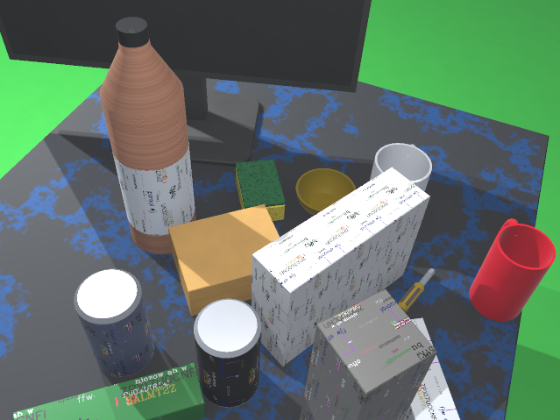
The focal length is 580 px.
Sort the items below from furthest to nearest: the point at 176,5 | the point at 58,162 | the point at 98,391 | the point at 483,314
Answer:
the point at 58,162
the point at 176,5
the point at 483,314
the point at 98,391

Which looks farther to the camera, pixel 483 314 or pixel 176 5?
pixel 176 5

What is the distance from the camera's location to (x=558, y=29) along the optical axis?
2434mm

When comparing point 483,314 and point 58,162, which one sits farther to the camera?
point 58,162

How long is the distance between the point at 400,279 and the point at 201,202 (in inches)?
11.82

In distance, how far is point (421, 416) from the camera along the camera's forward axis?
1.985ft

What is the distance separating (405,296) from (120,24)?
1.493 ft

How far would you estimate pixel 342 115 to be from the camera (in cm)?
98.8

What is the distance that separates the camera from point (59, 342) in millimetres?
687

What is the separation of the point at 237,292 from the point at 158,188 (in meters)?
0.158

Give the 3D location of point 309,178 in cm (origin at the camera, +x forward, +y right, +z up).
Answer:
(85.0, 4.3, 4.6)

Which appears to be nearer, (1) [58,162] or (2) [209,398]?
(2) [209,398]

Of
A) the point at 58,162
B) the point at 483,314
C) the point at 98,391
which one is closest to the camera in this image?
the point at 98,391

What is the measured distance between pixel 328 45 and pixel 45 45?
409 mm

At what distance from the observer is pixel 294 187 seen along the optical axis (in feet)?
2.856

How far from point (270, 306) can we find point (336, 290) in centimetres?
7.6

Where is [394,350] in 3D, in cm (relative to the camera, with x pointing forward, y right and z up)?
(46.9, 9.3, -11.3)

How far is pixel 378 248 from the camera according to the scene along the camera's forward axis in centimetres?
64.8

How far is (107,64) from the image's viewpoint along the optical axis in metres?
0.870

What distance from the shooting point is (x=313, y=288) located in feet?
1.951

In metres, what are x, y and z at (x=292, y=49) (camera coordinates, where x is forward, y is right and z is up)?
(0.822, 0.017, 0.226)

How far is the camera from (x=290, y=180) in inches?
34.64

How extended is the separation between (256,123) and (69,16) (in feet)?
1.026
